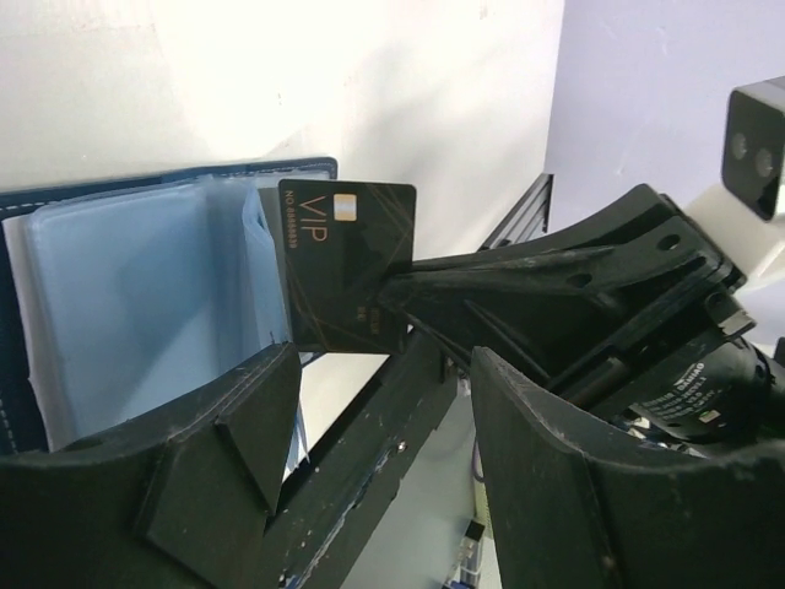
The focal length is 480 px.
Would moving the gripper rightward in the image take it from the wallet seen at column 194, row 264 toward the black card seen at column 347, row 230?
yes
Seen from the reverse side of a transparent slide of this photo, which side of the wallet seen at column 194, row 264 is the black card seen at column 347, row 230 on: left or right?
left
